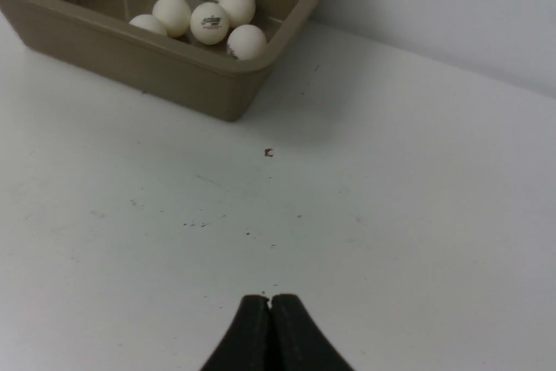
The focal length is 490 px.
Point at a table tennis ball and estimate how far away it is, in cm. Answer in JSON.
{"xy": [209, 19], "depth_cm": 48.5}
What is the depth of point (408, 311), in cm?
36.7
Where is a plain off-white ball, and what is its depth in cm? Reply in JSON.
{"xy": [168, 17], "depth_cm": 48.6}
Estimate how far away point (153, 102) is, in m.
0.468
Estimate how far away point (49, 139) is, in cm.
43.3
